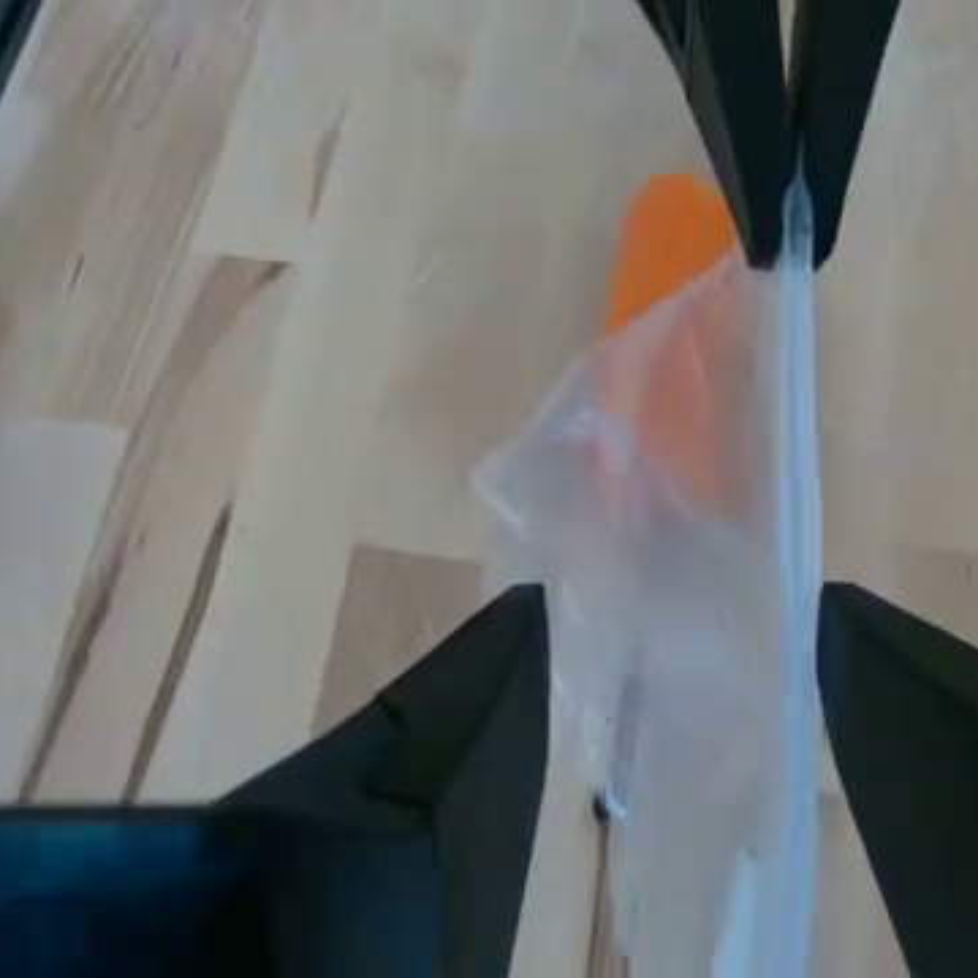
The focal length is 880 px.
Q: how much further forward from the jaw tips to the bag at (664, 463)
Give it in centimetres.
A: roughly 16 centimetres
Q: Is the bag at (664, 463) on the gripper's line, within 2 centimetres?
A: no
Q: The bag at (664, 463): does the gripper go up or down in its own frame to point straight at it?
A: down
